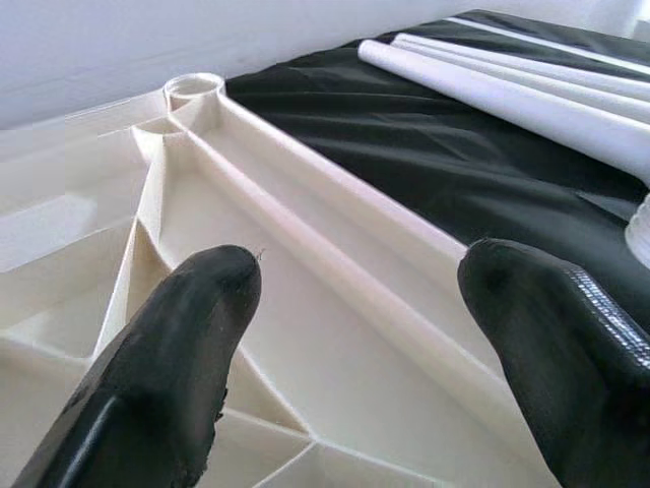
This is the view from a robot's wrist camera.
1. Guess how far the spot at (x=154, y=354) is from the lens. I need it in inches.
2.4 inches
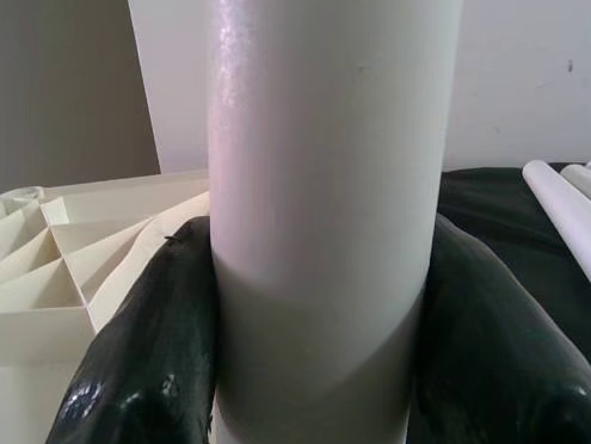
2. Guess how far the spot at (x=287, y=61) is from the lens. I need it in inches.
2.3 inches
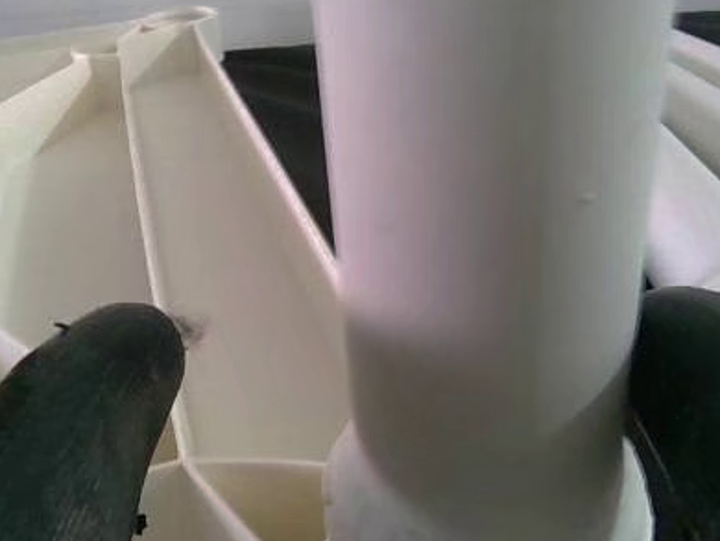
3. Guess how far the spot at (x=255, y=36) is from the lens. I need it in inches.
20.6 inches
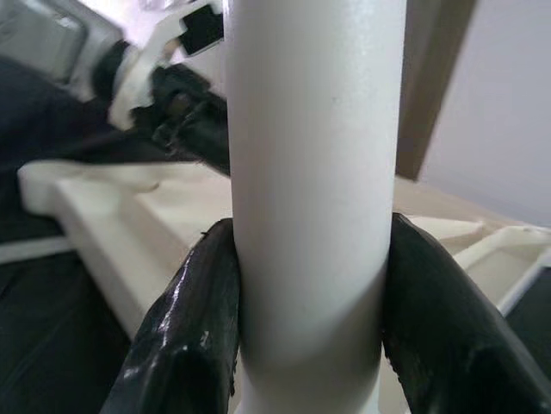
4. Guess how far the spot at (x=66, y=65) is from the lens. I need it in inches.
9.4 inches
